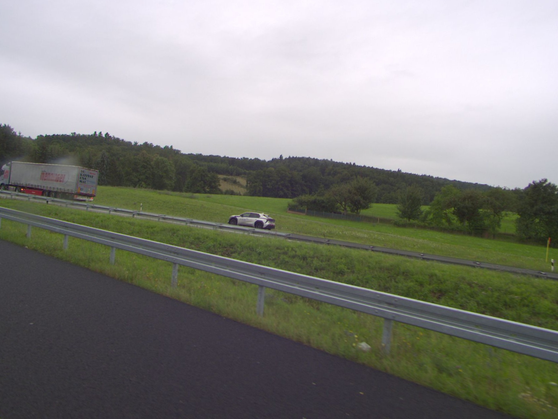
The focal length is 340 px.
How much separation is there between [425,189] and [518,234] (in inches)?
749

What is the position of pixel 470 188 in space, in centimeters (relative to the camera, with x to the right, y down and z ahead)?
(3102, -326, 5657)

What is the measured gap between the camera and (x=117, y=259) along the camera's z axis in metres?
8.18

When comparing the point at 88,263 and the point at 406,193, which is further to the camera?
the point at 406,193

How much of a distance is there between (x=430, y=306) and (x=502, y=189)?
58.5 m

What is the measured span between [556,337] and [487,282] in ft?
6.09

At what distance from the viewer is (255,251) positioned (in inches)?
389

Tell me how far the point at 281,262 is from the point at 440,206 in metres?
54.6

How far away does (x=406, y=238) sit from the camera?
38126mm

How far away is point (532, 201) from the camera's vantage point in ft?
180

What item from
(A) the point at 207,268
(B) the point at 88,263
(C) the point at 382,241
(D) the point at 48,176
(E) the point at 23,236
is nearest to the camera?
(A) the point at 207,268

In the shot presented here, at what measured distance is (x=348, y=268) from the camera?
881cm

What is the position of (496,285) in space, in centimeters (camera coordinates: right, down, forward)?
(469, 159, 750)

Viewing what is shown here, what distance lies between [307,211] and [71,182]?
106 ft

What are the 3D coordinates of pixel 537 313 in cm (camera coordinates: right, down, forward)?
(497, 192, 667)

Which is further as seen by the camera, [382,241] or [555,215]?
[555,215]

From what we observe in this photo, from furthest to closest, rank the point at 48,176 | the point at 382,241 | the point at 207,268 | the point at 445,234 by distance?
the point at 445,234 > the point at 48,176 > the point at 382,241 > the point at 207,268

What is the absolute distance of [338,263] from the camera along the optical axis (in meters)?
8.97

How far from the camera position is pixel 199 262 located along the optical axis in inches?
239

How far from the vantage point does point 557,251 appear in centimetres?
4282

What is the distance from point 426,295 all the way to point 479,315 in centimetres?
103

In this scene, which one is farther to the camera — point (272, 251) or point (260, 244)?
point (260, 244)

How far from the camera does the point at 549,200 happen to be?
5395 cm
